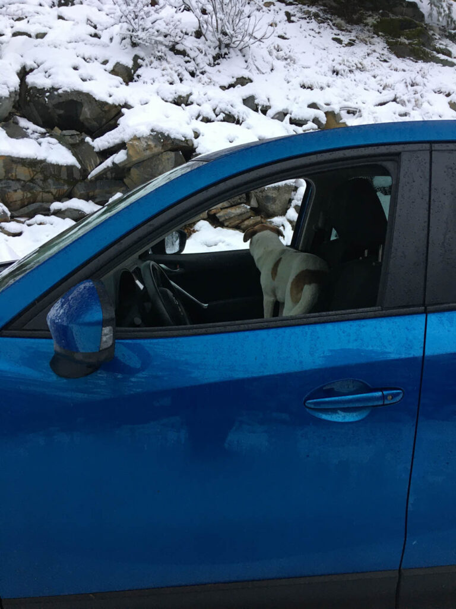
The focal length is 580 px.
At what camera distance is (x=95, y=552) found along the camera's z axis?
1.53 m

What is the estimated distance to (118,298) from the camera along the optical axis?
6.41 ft

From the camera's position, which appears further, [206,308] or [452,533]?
[206,308]

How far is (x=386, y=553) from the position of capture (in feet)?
5.11

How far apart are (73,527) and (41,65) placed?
309 inches

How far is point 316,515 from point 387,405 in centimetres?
35

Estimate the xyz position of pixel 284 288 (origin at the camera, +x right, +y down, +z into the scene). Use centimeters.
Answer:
(21, -6, 219)

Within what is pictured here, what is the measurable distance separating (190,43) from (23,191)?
4155mm

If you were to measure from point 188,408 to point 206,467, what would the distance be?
0.16 m

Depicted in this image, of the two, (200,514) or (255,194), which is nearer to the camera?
(200,514)

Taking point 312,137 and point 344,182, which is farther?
point 344,182

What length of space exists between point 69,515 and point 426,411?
967mm

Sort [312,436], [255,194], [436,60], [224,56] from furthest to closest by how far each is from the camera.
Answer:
[436,60]
[224,56]
[255,194]
[312,436]

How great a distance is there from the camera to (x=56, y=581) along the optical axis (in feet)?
5.11

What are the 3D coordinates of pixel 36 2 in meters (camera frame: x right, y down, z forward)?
(-2.97, -4.69, 8.93)

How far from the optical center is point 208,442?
58.5 inches

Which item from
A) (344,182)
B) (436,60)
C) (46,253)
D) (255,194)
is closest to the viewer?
(46,253)

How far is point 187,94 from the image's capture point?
27.6 ft

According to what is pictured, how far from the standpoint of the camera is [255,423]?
1480 millimetres

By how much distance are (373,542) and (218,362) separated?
25.2 inches

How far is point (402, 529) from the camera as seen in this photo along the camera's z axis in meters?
1.53

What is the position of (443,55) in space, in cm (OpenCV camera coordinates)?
(438, -506, 1169)

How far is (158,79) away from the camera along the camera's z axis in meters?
8.62
